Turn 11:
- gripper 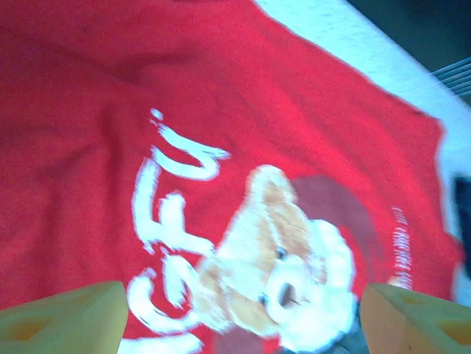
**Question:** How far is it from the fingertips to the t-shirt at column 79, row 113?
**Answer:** 6 inches.

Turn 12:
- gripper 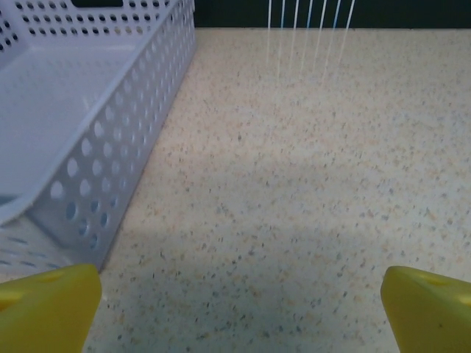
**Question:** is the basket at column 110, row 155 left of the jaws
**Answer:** Yes.

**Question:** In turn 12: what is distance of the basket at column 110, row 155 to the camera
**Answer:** 7 inches.

